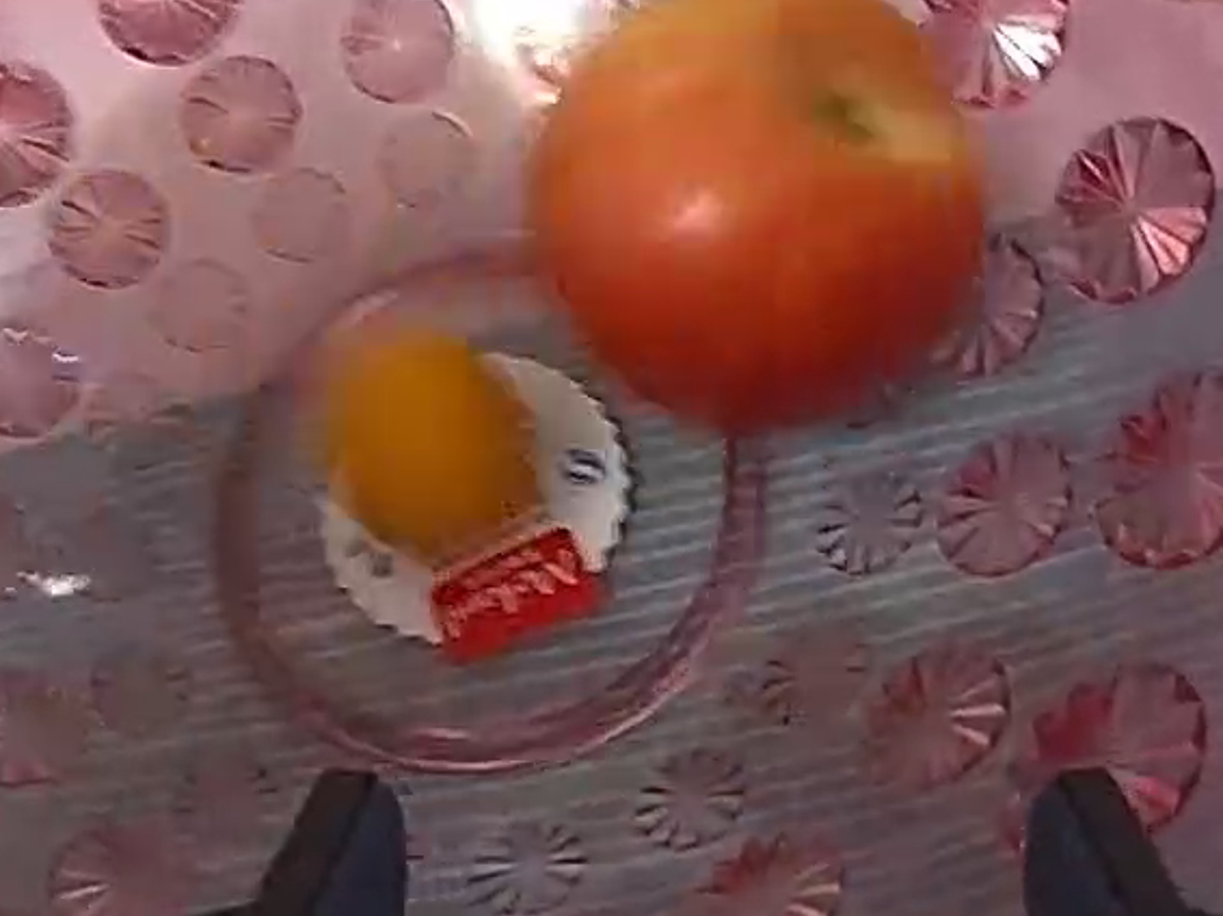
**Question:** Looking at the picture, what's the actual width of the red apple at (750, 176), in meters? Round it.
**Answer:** 0.06

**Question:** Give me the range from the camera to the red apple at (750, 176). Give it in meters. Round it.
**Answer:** 0.17

